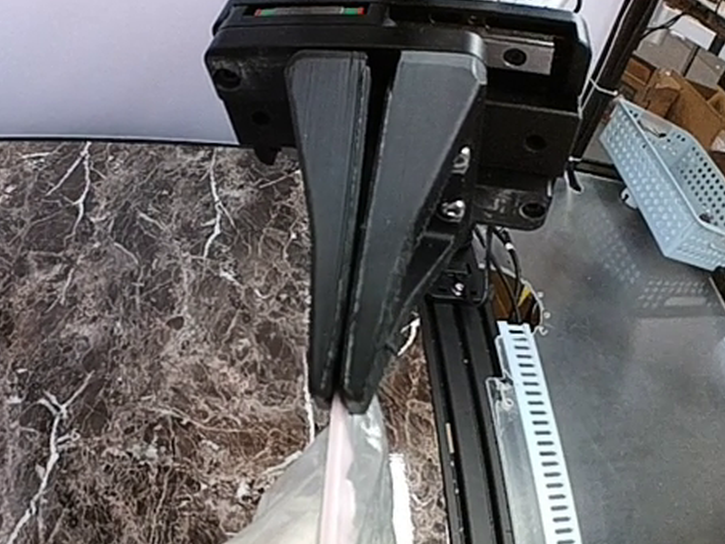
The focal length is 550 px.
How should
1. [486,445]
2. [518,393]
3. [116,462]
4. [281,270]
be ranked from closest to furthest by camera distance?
[116,462], [486,445], [518,393], [281,270]

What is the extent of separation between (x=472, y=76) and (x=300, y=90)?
0.039 meters

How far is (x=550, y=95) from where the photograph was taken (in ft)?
0.451

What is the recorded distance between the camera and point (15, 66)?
0.627 m

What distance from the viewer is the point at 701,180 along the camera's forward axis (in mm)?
835

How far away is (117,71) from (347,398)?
2.311ft

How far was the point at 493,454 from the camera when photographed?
0.467 m

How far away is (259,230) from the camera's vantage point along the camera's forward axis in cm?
60.2

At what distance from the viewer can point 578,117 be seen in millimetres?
134

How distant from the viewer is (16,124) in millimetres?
692

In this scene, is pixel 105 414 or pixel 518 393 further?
pixel 518 393

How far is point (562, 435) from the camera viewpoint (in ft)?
1.625

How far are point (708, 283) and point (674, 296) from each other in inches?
4.04

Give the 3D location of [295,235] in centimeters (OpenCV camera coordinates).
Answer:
(-7.3, -4.1, 60.6)

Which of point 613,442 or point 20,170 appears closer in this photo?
point 613,442

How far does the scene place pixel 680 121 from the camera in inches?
110.03

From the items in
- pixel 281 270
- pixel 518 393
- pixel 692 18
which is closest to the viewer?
pixel 518 393

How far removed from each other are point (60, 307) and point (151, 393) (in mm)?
139

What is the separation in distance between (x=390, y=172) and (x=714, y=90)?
3.765 m

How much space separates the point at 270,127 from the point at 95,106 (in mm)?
667

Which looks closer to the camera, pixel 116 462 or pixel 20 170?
pixel 116 462

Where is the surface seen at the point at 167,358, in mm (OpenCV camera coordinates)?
(-174, 77, 467)

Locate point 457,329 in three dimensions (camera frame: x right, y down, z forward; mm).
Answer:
(99, 59, 564)
